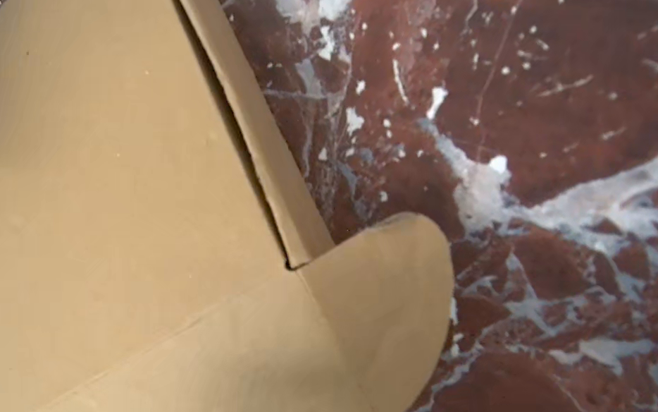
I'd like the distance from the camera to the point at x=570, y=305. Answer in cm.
16.0

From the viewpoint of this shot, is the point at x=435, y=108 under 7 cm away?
No.

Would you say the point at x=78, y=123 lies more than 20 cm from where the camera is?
No.

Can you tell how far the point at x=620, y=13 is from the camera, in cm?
17.3

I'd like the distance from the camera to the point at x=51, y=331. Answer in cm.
14.9

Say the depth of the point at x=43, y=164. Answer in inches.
6.4

